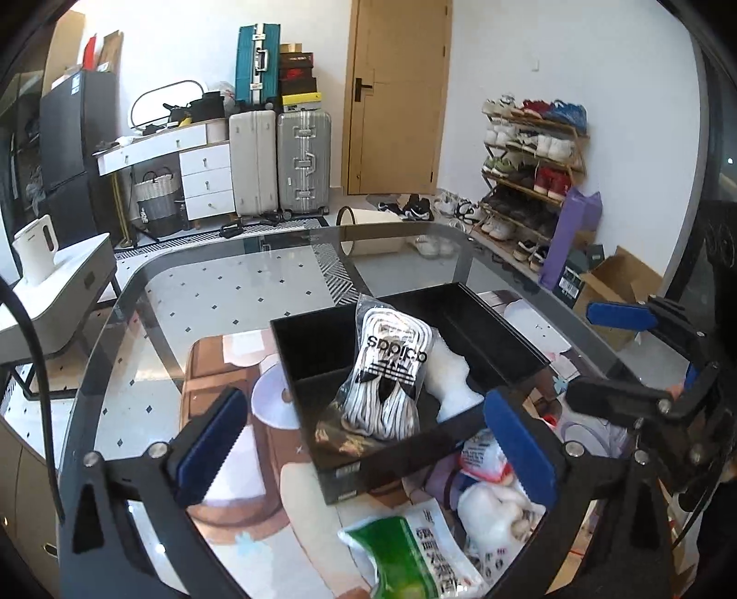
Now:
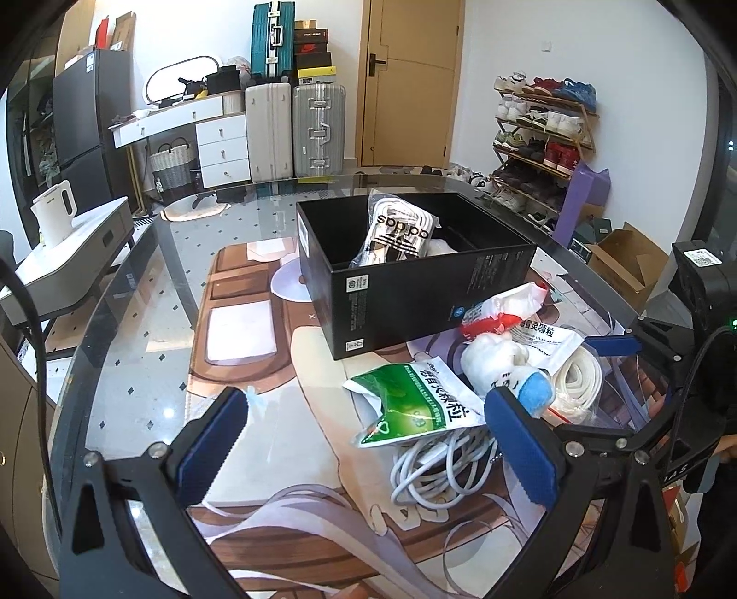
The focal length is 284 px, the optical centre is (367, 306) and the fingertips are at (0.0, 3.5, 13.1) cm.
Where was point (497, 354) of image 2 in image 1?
[495, 522]
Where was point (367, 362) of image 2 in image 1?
[361, 507]
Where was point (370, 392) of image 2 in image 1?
[367, 553]
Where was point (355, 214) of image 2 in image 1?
[341, 325]
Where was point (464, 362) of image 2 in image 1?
[460, 510]
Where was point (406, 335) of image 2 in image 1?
[401, 473]
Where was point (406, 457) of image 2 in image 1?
out of view
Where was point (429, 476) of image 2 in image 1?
out of view
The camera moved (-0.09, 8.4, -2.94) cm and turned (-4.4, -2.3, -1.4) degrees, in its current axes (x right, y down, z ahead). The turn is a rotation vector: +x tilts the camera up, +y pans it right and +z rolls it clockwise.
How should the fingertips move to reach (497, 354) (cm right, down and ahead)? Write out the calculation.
Same point in image 1: (495, 522)
Lens distortion: too large to triangulate
Estimated depth ≈ 14.5 cm
Right of the camera ≈ 7.3 cm
Down from the camera ≈ 2.7 cm
From the fingertips = (right, down, depth) - fingertips = (7.3, 2.7, 14.5) - (0.0, 3.5, 13.1) = (7.3, -0.8, 1.4) cm
If I closed now, would that point be between the fingertips? no
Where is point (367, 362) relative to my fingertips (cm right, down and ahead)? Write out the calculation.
Same point in image 1: (361, 507)
Lens distortion: too large to triangulate
Estimated depth ≈ 19.8 cm
Right of the camera = (x - centre x) × depth / focal length = (367 - 367) × 19.8 / 284 = 0.0 cm
Down from the camera = (y - centre y) × depth / focal length = (362 - 306) × 19.8 / 284 = 3.9 cm
From the fingertips = (right, down, depth) - fingertips = (0.0, 3.9, 19.8) - (0.0, 3.5, 13.1) = (0.0, 0.4, 6.7) cm
If I closed now, would that point be between the fingertips? no
